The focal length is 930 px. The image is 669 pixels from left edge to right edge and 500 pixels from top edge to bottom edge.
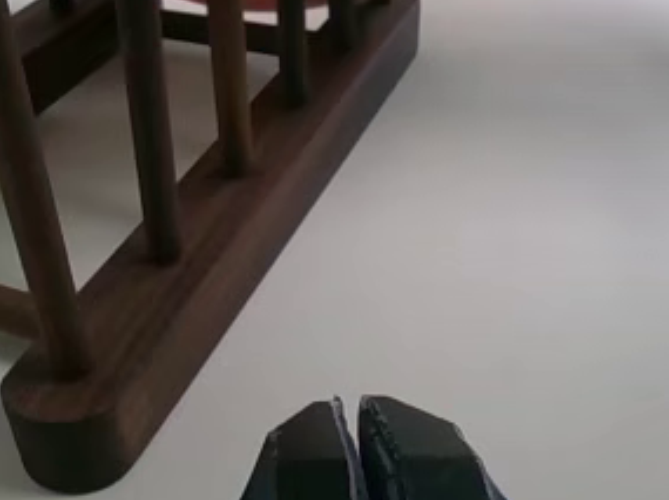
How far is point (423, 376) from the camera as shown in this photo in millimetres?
192

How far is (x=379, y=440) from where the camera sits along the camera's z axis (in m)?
0.082

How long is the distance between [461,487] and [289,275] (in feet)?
0.481

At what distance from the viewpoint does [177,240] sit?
19.6cm

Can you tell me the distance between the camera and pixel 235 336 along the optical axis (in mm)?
200

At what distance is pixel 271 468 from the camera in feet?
0.255

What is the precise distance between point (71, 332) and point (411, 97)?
15.3 centimetres

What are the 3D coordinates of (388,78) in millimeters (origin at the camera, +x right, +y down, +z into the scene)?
(16, -51, 287)

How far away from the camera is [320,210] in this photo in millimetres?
240

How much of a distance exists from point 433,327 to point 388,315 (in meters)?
0.010

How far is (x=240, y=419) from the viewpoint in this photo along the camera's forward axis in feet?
0.597

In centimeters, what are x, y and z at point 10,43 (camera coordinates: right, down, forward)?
(-5.0, -3.2, 14.3)

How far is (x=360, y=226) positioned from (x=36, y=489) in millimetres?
105

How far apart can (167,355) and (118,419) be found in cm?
1.9

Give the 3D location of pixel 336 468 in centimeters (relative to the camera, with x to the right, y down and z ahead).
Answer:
(0.0, 1.8, 7.7)

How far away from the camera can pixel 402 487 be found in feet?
0.242

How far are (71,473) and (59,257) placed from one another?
0.128 ft

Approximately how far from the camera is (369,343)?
0.200m
